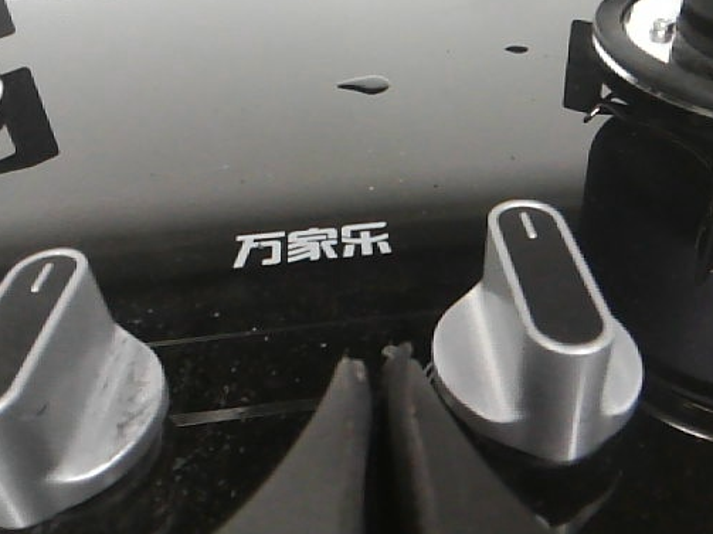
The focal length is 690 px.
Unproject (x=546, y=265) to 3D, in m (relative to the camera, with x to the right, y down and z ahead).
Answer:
(0.036, 0.000, 0.133)

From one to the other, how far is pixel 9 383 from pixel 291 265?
92mm

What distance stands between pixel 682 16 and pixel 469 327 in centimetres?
22.0

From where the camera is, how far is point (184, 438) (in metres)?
0.158

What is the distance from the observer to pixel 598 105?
264 millimetres

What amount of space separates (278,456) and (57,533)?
0.044 meters

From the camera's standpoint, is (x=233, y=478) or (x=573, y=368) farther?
(x=233, y=478)

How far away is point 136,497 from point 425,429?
0.278ft

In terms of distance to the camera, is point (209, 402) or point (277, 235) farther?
point (277, 235)

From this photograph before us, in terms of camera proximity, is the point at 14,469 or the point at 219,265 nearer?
the point at 14,469

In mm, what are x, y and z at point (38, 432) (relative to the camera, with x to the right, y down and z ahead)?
(-54, 28, 123)

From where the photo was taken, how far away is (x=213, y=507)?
0.474 feet

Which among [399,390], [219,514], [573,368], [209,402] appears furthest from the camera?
[209,402]

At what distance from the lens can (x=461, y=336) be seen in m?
0.147

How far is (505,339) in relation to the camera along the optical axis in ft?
0.439

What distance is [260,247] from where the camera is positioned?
0.687 ft

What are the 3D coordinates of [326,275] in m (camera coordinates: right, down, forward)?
(-0.008, 0.002, 0.197)

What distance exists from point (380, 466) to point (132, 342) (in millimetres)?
77

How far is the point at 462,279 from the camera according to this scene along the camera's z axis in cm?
19.2

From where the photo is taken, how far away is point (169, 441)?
158 millimetres

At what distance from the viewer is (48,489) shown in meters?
0.128

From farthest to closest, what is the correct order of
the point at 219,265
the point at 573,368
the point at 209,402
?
1. the point at 219,265
2. the point at 209,402
3. the point at 573,368

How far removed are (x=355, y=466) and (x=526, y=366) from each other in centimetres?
5.4
